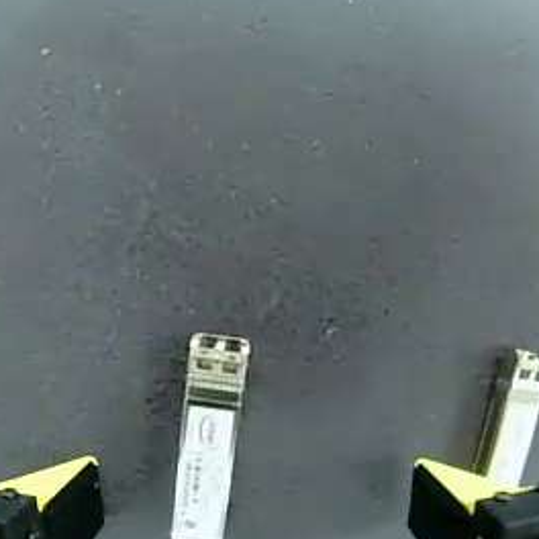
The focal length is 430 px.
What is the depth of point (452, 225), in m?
0.110
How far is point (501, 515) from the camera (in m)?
0.064
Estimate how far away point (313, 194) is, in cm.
11.0
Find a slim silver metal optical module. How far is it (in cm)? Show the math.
Position in the image: (219, 360)
Edges: (181, 437), (234, 443)
Size in the image = √((234 - 181)² + (443 - 437)²) = 53 px
Actual size ≈ 1.3 cm
Distance from the camera = focal length × actual size / size in the image = 430 × 1.3 / 53 = 10.5 cm
